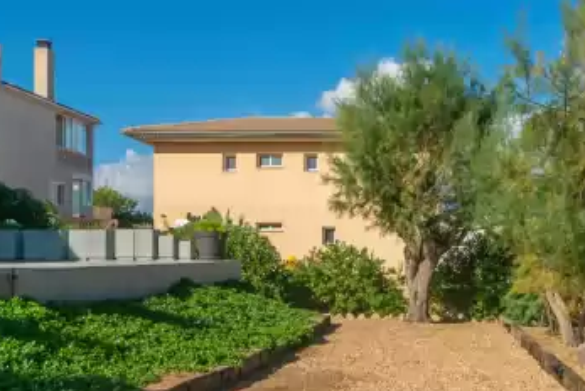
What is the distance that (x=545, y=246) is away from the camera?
29.5ft

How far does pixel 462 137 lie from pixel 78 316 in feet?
28.5

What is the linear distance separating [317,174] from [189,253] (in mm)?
5513

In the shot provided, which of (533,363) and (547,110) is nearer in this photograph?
(547,110)

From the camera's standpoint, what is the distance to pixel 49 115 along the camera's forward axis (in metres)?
34.9

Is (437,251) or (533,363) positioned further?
(437,251)

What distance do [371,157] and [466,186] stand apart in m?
2.37

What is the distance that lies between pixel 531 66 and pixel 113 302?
707cm

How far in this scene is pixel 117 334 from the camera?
9.86 m

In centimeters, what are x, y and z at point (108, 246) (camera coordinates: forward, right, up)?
(1867, -402, -120)

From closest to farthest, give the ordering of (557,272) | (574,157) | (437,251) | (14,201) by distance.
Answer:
(574,157), (557,272), (437,251), (14,201)

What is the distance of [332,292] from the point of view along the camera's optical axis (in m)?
19.4

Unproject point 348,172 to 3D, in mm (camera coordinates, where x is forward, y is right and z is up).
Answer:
(17844, 1310, 512)

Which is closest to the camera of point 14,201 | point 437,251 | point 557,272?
point 557,272

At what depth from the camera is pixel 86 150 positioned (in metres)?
39.0

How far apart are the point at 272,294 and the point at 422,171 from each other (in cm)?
462

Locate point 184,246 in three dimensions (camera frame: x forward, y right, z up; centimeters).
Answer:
(1916, -244, -124)

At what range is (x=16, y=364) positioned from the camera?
289 inches

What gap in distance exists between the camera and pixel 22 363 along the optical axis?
24.5 feet

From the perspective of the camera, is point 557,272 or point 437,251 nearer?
point 557,272

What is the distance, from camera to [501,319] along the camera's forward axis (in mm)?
17176

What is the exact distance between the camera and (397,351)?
12510mm

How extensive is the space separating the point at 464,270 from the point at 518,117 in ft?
32.7
